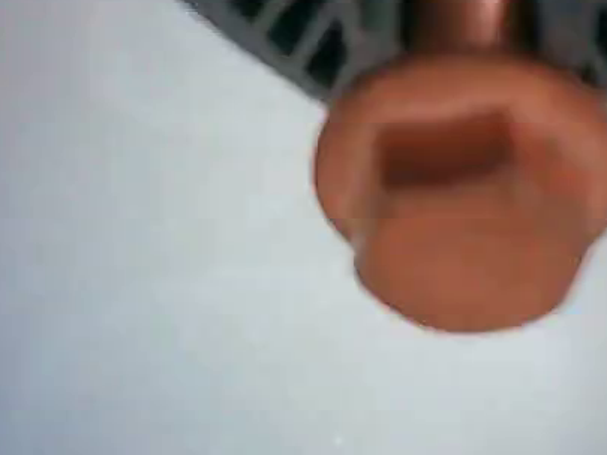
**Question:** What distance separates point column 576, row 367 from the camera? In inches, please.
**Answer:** About 7.0 in.

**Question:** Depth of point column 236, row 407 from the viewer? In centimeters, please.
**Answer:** About 19.2 cm.

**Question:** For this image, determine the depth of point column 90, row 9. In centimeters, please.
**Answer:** About 13.0 cm.

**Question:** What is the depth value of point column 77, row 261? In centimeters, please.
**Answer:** About 16.5 cm.

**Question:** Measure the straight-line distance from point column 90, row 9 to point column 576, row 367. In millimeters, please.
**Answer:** About 143 mm.

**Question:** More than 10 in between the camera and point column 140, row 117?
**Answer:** Nope.

